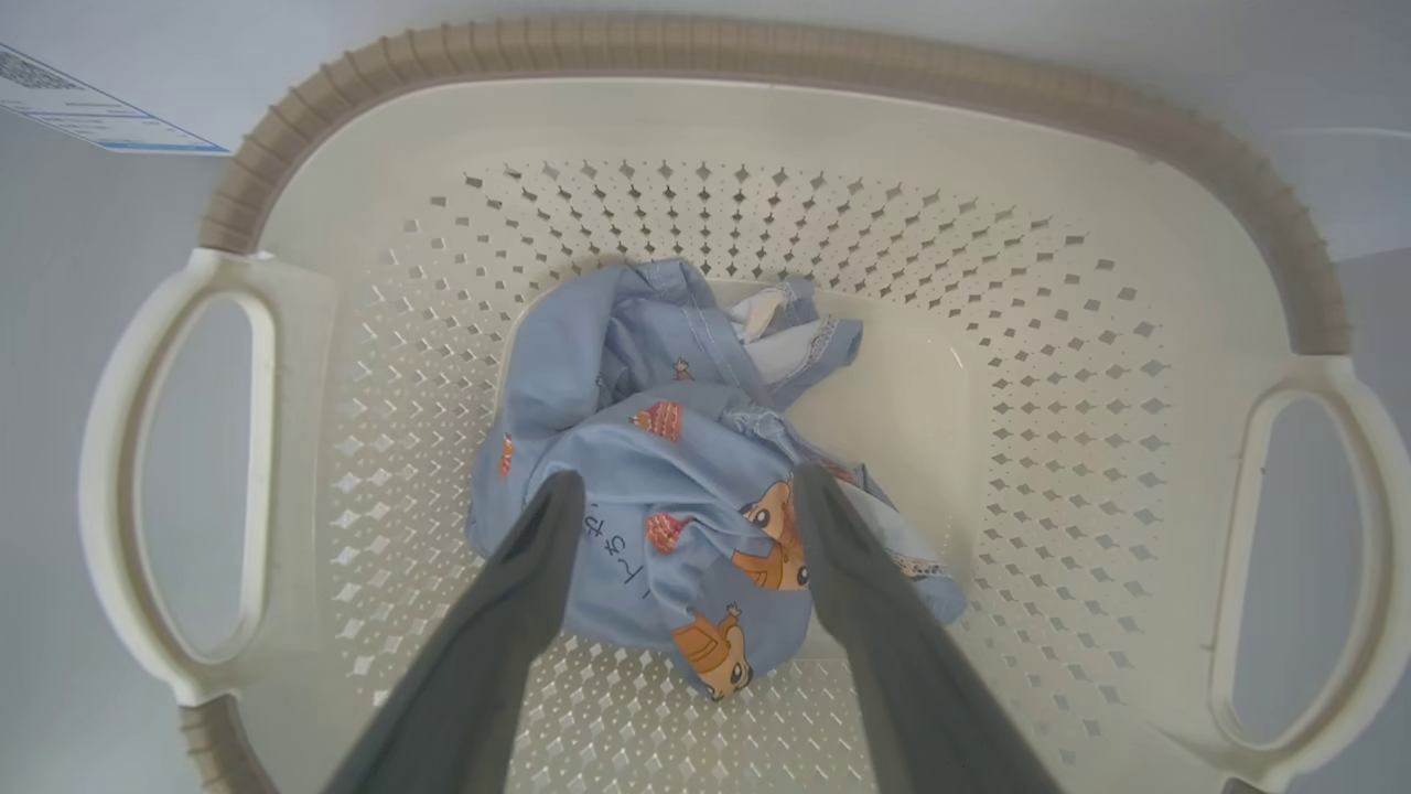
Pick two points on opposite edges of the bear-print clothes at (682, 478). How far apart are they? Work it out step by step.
Real size ~ 19.1 cm
Edges: (604, 267), (756, 677)
Size in the image = sqrt((756 - 604)**2 + (677 - 267)**2) = 437 px
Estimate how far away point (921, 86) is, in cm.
13.2
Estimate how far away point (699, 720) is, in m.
0.221
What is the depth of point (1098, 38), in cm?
10.9
